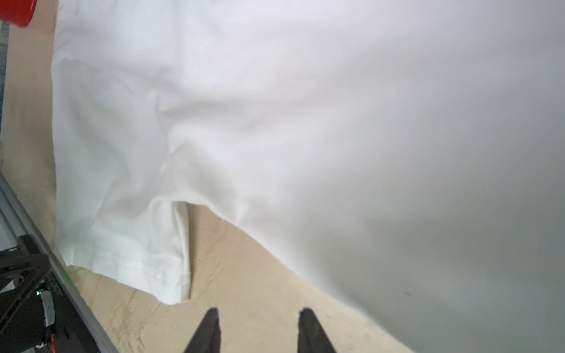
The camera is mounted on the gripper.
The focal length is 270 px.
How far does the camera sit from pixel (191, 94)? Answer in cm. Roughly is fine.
17 cm
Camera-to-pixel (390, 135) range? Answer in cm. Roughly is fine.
12 cm
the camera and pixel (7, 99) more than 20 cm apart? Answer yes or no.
Yes
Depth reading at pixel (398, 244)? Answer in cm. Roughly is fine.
12 cm
